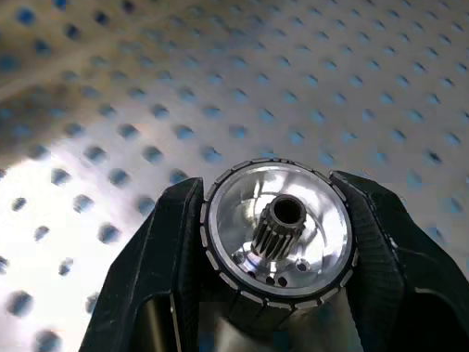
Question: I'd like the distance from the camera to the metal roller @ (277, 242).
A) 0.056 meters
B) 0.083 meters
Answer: B

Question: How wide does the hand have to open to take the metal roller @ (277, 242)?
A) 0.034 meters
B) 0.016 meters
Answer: A

